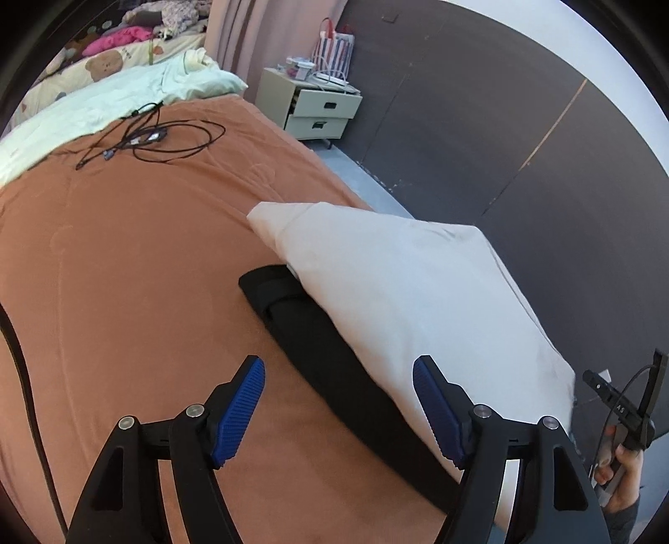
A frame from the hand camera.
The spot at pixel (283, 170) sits 14.8 inches from the camera.
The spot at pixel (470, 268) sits 10.6 inches from the camera.
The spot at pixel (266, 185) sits 13.5 inches from the camera.
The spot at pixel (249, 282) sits 10.0 inches from the camera.
